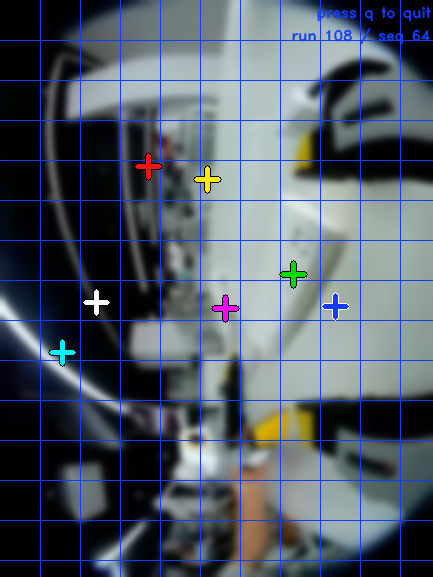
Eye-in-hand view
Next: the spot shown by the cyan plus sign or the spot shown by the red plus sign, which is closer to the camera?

The spot shown by the cyan plus sign

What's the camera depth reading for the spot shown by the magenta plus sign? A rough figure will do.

0.5m

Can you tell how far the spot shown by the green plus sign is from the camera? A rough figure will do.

0.2m

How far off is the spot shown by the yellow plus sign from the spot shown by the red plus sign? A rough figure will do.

3.4m

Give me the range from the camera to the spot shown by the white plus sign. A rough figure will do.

3.0m

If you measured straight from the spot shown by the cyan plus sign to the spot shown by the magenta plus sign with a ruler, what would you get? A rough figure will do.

2.8m

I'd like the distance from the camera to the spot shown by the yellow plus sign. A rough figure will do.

1.8m

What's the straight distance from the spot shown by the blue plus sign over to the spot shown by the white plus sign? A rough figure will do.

3.7m

